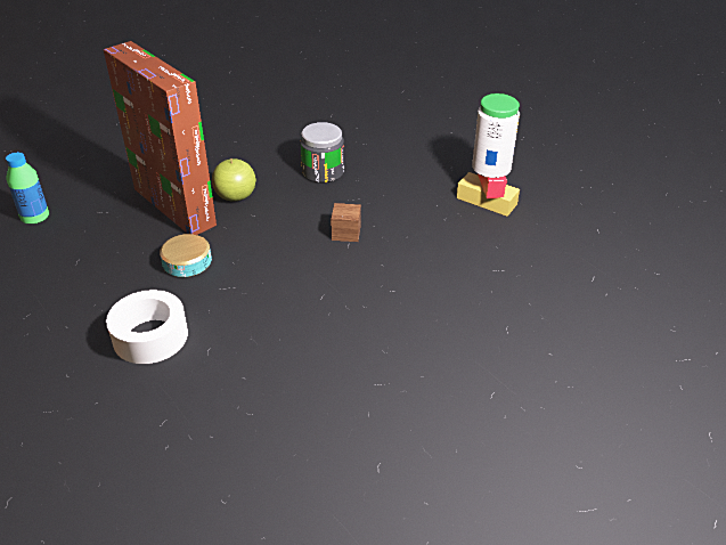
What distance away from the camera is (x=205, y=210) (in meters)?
1.413

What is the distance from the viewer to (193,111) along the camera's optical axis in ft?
4.206

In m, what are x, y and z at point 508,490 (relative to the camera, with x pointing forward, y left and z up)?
(1.019, -0.195, -0.292)

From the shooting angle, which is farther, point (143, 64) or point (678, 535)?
point (143, 64)

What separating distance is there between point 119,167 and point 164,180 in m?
0.253

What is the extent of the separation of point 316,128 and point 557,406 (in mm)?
746

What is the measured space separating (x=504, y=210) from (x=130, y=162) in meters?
0.732

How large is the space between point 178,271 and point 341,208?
314mm

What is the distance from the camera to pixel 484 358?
3.930ft

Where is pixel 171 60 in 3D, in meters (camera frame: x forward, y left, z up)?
(1.975, 0.495, 0.547)

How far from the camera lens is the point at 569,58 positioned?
2.014 meters

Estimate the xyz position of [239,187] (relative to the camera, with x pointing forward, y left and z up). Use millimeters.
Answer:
(1464, 236, 163)

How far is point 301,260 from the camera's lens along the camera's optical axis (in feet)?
4.514

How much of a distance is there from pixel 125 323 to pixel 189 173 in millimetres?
289

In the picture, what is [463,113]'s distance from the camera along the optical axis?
70.24 inches

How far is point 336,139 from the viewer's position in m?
1.508

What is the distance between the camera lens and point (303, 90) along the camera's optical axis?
1.861 m

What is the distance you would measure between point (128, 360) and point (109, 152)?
0.625 meters

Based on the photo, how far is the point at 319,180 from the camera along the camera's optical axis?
1.552 metres
